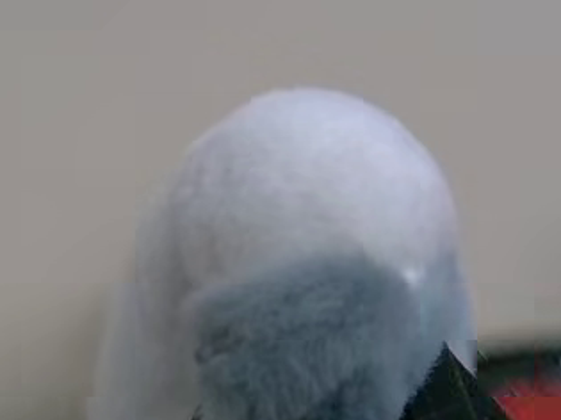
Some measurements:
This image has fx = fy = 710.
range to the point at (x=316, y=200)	2.7 inches
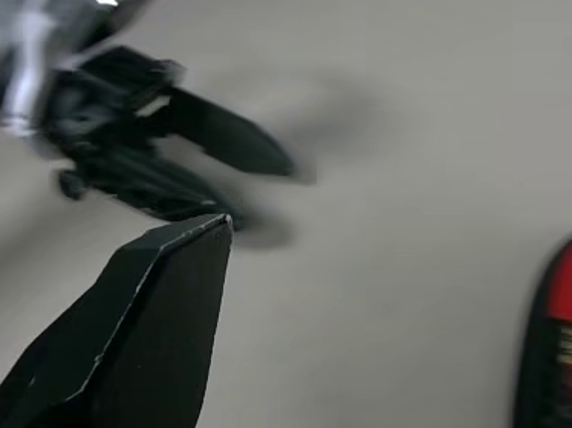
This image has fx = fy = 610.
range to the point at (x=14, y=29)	11.8 inches
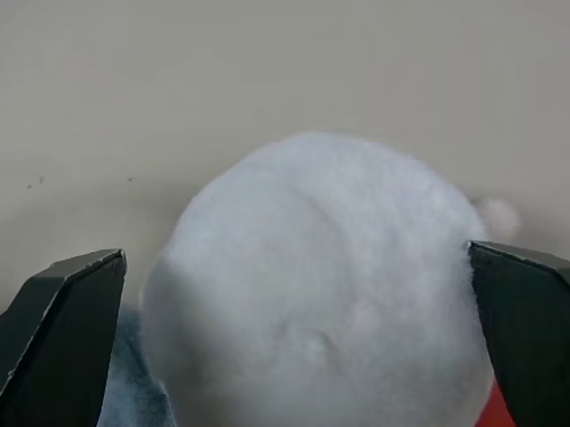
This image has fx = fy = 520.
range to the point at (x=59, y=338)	2.7 inches
